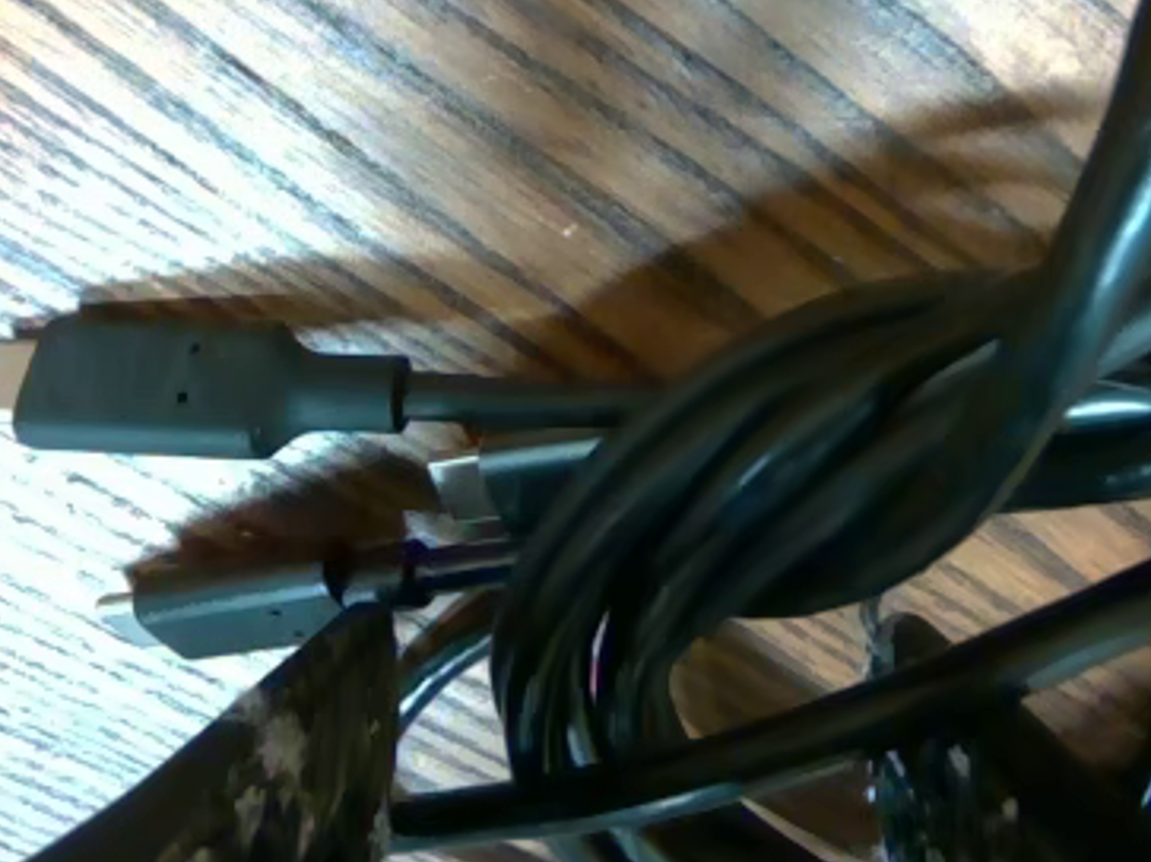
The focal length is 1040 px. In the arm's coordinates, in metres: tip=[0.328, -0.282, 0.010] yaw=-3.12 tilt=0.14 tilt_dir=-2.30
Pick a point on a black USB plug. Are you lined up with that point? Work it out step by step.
Black USB plug: pixel (109, 388)
Spot straight below the gripper: (633, 660)
Error right in the picture ~ -0.049 m
Error up in the picture ~ 0.023 m
Picture right, in the arm's axes = (cos(yaw), sin(yaw)) = (cos(-3.12), sin(-3.12)) = (-1.000, -0.022)
Picture up, in the arm's axes = (-sin(yaw), cos(yaw)) = (0.022, -1.000)
Move = error right * picture right + error up * picture up = -0.049 * (-1.000, -0.022) + 0.023 * (0.022, -1.000) = (0.050, -0.022) m
New position = tip + move = (0.328, -0.282) + (0.050, -0.022) = (0.378, -0.304) m
Length of the move = sqrt(0.050**2 + (-0.022)**2) = 0.055 m
Lined up (within 0.02 m)? 0.055 >= 0.02, so no
